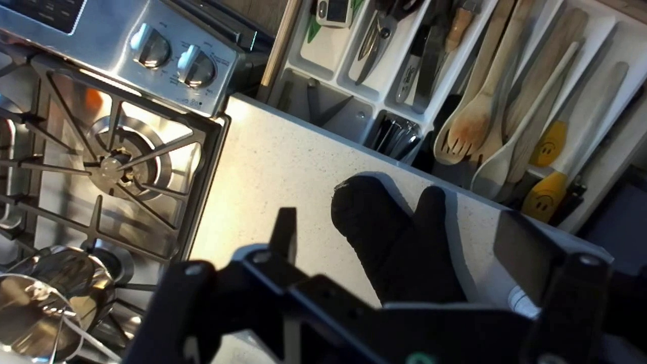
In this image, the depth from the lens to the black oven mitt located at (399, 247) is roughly 58.8 centimeters.
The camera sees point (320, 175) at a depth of 59.5 centimeters.
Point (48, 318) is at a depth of 66.3 centimeters.
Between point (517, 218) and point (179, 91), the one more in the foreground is point (517, 218).
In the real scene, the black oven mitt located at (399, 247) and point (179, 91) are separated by 40.8 centimeters, point to point.
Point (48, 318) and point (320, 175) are 55.3 centimeters apart.
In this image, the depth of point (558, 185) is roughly 67.3 centimeters.
